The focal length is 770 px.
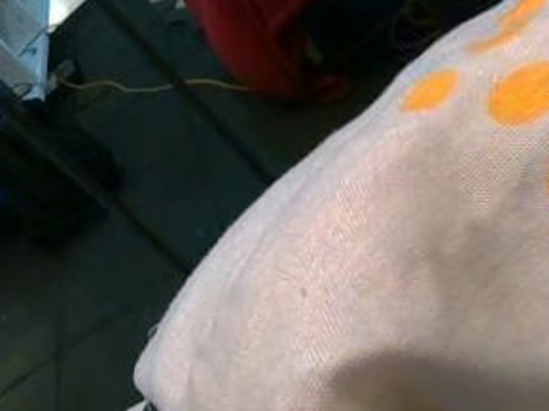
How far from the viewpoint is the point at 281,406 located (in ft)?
0.207

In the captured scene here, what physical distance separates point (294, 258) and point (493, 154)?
0.019m

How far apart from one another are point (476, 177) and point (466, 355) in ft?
0.051

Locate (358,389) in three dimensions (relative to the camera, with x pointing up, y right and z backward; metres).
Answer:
(-0.015, 0.007, -0.063)

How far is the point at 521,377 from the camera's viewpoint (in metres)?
0.067

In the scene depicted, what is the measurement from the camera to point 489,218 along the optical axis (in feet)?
0.226

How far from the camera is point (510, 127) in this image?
7.2 centimetres

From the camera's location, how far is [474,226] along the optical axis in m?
0.069

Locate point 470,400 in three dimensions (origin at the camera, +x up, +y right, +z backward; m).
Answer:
(-0.017, 0.017, -0.067)

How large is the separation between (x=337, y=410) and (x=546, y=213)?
0.96 inches

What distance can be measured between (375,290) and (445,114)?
19mm

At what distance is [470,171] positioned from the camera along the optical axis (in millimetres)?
70

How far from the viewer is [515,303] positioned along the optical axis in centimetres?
6.7

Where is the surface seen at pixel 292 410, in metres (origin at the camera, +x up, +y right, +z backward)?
(-0.017, 0.001, -0.063)

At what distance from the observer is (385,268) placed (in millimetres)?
66

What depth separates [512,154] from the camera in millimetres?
71
